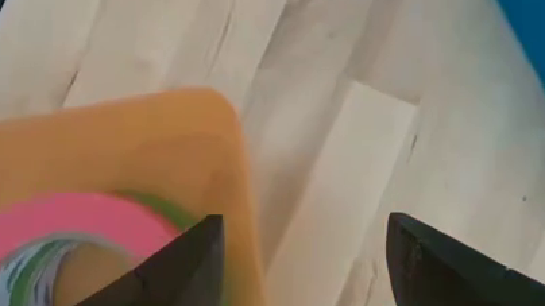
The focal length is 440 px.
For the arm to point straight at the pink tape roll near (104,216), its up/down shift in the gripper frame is 3 cm down.
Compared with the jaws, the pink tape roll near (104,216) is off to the left.
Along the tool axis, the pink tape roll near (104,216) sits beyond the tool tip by 7 cm.
